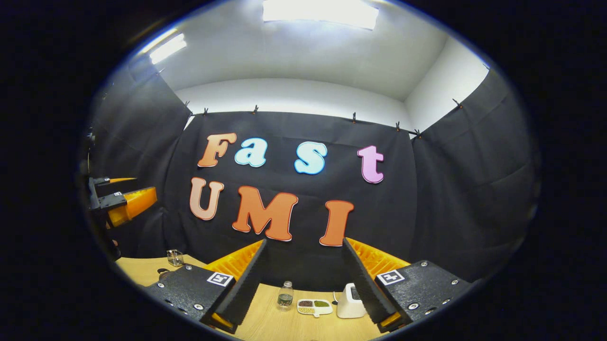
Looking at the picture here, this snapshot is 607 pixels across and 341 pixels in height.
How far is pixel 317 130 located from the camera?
3.024ft

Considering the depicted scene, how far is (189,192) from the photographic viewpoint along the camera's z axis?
0.876 m

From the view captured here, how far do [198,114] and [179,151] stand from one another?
44.3 cm

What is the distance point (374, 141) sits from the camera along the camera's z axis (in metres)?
0.866

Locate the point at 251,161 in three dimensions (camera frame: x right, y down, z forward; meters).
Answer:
(-0.292, -0.165, 0.899)

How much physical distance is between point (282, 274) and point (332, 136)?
94.1 cm

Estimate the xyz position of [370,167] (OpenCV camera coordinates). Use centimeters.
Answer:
(39.5, -11.2, 81.3)

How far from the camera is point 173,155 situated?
35.87 inches

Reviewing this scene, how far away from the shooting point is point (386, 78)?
4.817 ft

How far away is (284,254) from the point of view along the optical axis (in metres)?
0.717

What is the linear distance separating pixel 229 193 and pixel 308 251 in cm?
57.2

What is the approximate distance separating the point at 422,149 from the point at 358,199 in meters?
0.617

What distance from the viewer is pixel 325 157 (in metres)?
0.856

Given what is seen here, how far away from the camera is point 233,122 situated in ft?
3.361

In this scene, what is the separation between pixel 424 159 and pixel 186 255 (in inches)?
67.72

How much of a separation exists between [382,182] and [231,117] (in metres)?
1.199

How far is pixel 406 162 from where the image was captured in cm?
81.0

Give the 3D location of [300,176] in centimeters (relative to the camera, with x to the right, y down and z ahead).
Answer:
(0.4, -5.5, 83.5)
